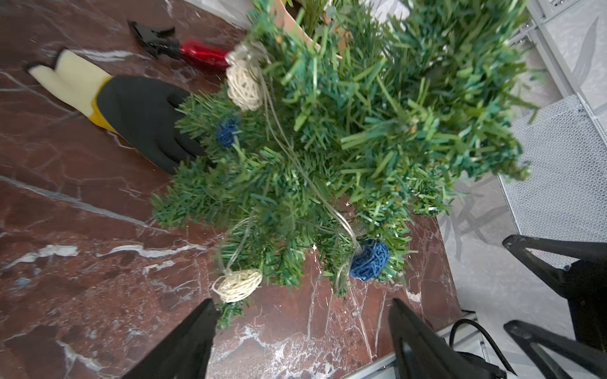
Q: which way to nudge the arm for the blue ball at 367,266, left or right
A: right
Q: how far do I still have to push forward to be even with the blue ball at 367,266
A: around 43 millimeters
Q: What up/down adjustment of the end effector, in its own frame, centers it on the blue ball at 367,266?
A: down: 20 millimeters
